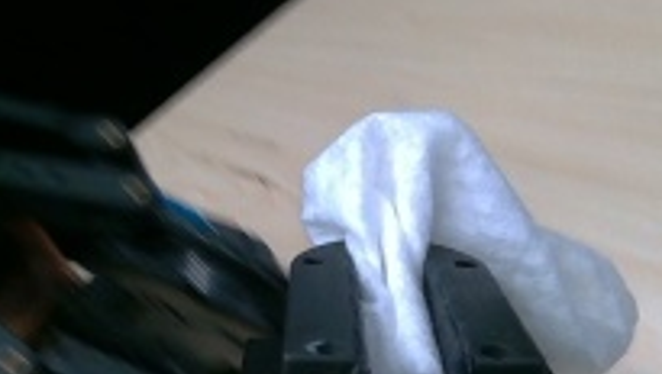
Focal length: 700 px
* **the point at x=8, y=265 vs the point at x=285, y=43 nearer camera:** the point at x=8, y=265
* **distance between the point at x=201, y=372 and the point at x=285, y=43:** 0.40 m
* **the point at x=482, y=124 depth (from camera):** 0.33 m
* **the point at x=644, y=88 → the point at x=482, y=124 length:** 0.07 m
* **3D distance between the point at x=466, y=82 and the point at x=8, y=265:** 0.25 m
* **the point at x=466, y=82 z-depth:** 0.37 m
* **depth offset the point at x=201, y=372 relative to the point at x=560, y=285:** 0.06 m
